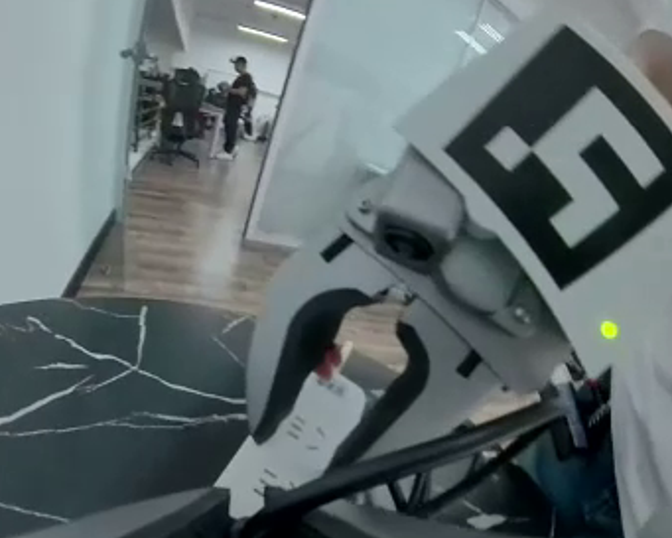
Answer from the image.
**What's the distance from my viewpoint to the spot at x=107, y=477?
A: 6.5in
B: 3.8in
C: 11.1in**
B

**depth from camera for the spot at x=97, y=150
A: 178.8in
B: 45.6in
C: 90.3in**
B

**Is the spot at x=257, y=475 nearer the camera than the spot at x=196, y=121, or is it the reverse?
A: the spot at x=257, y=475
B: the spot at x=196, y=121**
A

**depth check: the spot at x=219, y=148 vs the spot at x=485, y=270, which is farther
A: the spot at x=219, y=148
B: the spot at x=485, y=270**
A

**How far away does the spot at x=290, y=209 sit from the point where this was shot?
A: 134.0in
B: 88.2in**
B

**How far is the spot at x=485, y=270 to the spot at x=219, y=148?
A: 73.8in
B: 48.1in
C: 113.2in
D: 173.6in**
D

